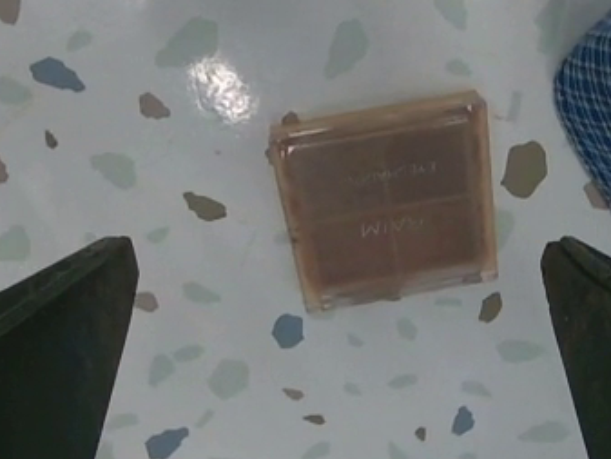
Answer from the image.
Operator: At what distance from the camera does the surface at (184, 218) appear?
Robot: 9.5 inches
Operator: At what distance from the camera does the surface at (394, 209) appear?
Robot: 9.2 inches
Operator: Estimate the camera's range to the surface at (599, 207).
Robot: 9.7 inches
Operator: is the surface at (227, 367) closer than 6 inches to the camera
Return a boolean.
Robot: False
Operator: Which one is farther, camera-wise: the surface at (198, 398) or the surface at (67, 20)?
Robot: The surface at (198, 398)
